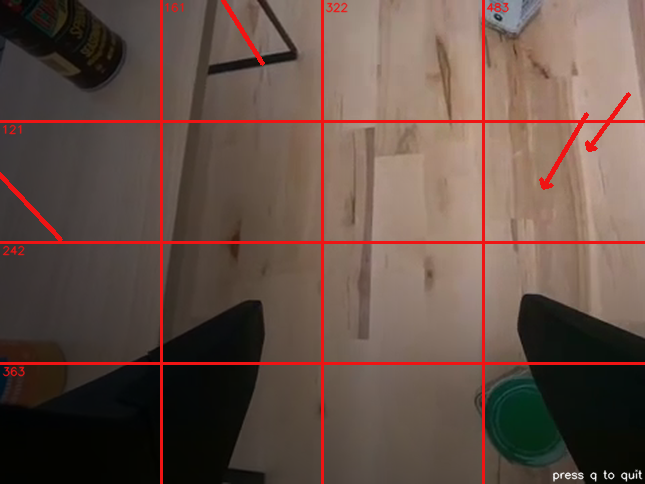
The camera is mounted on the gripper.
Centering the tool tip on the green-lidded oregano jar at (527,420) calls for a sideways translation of 7.9 centimetres right.
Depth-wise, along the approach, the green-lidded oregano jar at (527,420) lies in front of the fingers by 8.3 centimetres.
